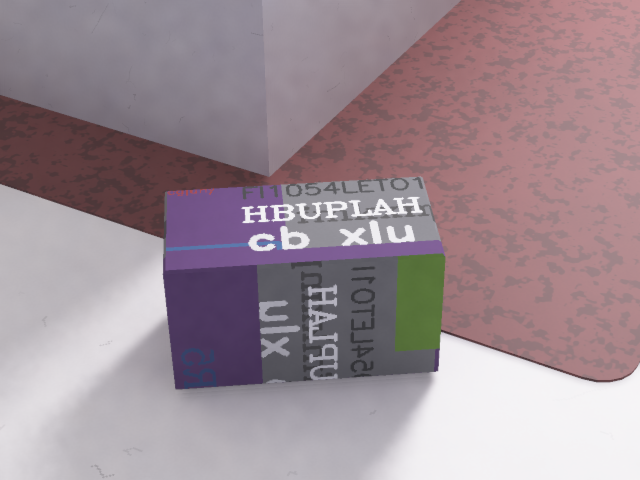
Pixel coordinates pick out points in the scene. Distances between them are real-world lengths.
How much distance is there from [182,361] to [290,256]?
47mm

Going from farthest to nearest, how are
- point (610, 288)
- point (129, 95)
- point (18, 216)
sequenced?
1. point (129, 95)
2. point (18, 216)
3. point (610, 288)

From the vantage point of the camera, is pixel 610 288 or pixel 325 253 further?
pixel 610 288

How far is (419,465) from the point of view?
33.8cm

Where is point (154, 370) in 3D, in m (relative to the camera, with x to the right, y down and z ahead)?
(-0.051, 0.040, 0.371)

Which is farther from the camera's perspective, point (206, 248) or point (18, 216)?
point (18, 216)

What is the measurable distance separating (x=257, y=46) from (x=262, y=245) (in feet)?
0.35

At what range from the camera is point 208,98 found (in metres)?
0.45

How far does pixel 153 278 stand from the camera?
1.338ft

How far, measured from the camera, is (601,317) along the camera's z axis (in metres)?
0.39

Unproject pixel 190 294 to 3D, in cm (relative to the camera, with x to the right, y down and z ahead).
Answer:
(-3.6, 1.5, 34.0)

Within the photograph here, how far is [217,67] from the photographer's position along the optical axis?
0.44 metres

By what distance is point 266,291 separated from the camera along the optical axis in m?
0.34

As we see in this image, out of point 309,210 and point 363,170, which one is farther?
point 363,170

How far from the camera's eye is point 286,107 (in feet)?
1.48

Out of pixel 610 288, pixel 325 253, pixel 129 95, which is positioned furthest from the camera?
pixel 129 95

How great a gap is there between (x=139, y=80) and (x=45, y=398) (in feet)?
0.49

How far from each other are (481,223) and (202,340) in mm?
126

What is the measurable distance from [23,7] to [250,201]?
16.7 centimetres

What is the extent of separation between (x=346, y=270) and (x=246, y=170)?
0.13 m

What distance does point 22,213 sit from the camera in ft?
1.44

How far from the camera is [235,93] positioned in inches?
17.42

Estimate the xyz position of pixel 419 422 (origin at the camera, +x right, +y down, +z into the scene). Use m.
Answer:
(0.029, 0.053, 0.351)
